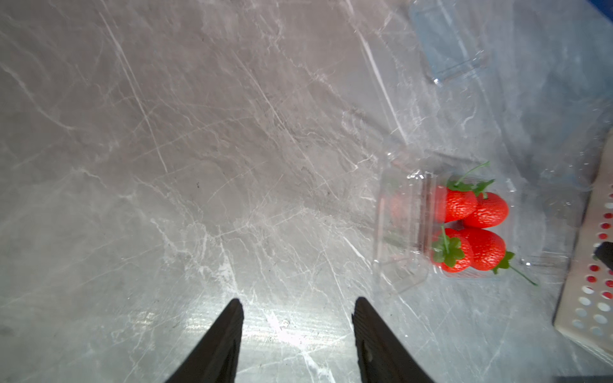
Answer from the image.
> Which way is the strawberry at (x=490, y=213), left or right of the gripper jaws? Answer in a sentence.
I'd say right.
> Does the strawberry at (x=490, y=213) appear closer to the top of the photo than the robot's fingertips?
Yes.
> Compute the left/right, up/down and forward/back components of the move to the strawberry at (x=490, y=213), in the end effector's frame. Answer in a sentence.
Move 19.6 cm to the right, 3.4 cm down and 12.4 cm forward.
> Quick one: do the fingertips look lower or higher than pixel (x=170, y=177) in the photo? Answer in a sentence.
The fingertips are lower in the photo.
